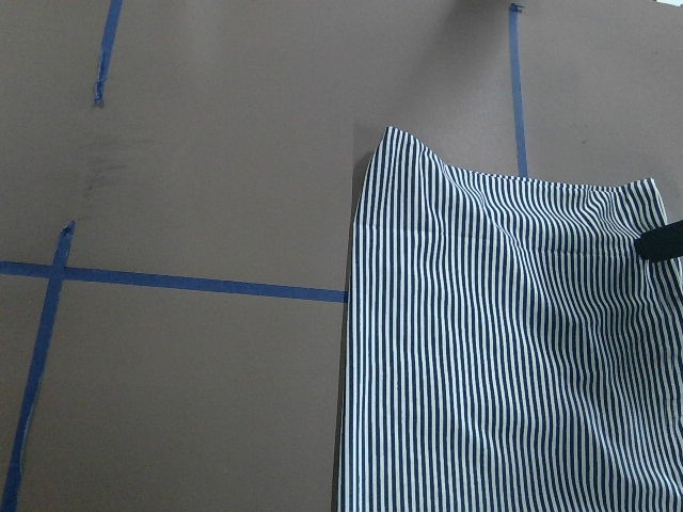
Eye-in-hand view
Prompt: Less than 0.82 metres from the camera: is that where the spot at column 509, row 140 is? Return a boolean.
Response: True

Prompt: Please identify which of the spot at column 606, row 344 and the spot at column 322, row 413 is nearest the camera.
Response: The spot at column 322, row 413.

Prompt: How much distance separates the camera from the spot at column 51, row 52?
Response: 0.424 metres.

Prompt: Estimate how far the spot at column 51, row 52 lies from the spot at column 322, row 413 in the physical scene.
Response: 0.381 metres.

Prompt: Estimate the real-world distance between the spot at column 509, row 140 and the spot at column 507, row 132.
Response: 0.008 metres.

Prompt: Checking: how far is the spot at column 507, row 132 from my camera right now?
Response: 0.499 metres.

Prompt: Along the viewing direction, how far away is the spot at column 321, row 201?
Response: 0.438 metres.

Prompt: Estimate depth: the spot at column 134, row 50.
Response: 0.441 metres.

